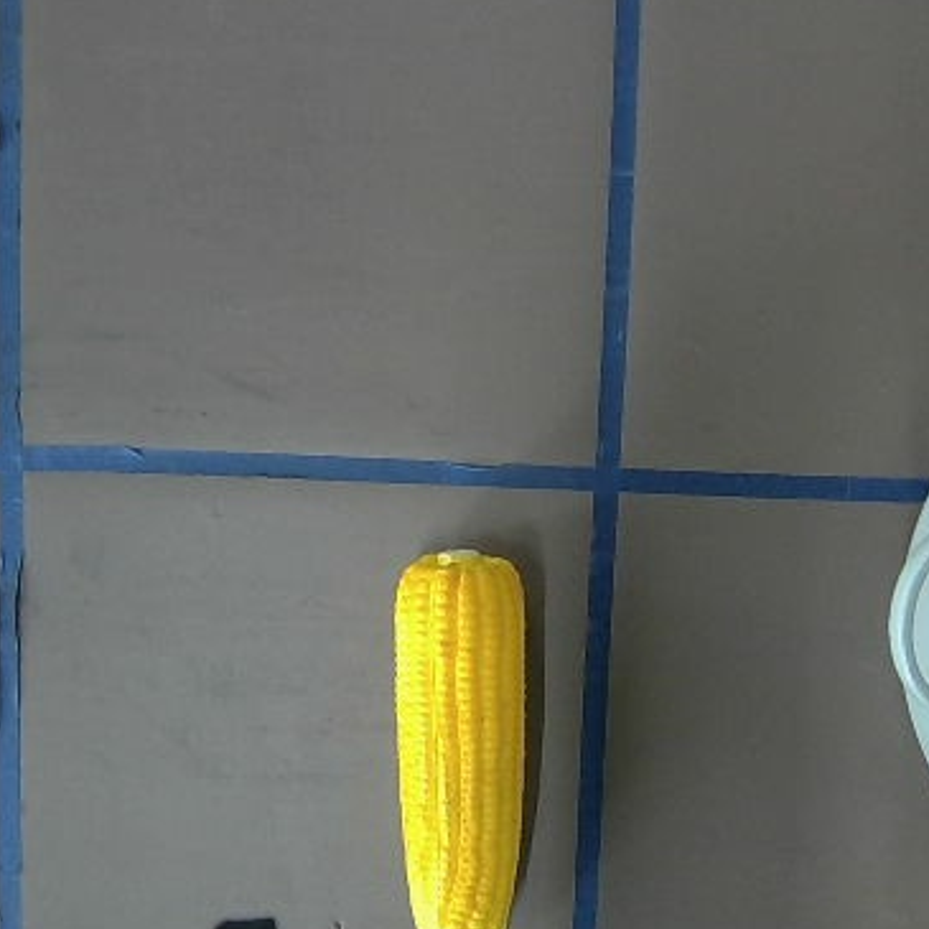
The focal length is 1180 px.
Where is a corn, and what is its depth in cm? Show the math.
Position in the image: (461, 604)
Edge pixels: (400, 781), (520, 781)
Size in the image = 520 - 400 = 120 px
Physical size ≈ 4.6 cm
Depth = focal length × physical size / size in the image = 1180 × 4.6 / 120 = 45.2 cm
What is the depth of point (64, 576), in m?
0.479
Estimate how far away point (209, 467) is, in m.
0.475
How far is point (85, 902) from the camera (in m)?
0.493
